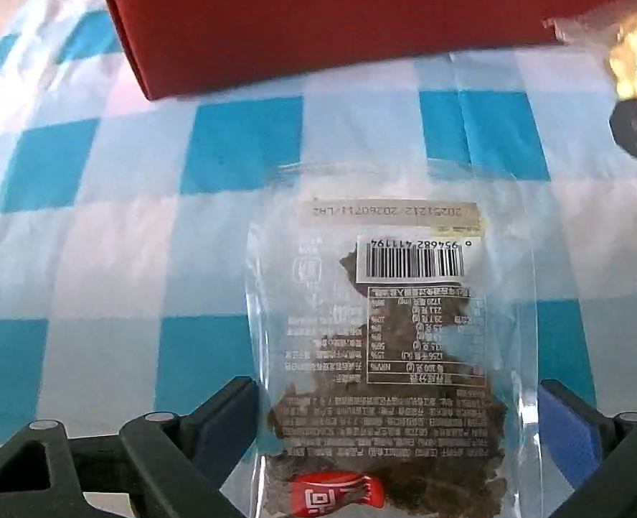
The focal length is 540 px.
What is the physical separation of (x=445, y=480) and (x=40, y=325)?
0.166 meters

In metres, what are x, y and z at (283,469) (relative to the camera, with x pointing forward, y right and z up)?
(0.133, -0.010, -0.054)

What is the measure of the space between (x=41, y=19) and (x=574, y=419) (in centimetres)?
38.6

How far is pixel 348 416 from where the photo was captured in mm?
136

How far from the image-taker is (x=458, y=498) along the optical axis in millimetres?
125

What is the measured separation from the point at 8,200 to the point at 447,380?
0.717 ft

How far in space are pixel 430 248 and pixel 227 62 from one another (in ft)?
0.487

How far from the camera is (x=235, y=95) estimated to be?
0.802 feet

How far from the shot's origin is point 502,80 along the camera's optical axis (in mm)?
234

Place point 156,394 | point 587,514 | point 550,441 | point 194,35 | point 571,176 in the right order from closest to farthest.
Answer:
1. point 587,514
2. point 550,441
3. point 156,394
4. point 571,176
5. point 194,35

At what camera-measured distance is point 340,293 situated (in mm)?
150

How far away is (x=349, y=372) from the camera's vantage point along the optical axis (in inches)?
5.53

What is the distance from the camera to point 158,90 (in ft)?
0.812

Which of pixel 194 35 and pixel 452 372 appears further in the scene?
pixel 194 35

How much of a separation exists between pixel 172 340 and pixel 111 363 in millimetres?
26

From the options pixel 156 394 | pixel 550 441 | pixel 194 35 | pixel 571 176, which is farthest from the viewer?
pixel 194 35

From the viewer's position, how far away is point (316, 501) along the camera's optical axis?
127mm

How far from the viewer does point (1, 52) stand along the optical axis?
301 millimetres

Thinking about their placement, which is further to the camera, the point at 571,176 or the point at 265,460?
the point at 571,176

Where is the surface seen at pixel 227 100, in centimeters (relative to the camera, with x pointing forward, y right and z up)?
(24.3, -4.4, 7.4)

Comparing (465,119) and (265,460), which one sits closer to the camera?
(265,460)

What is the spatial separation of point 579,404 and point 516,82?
172 mm

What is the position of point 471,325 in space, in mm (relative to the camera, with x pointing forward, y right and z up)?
(144, 42, -18)
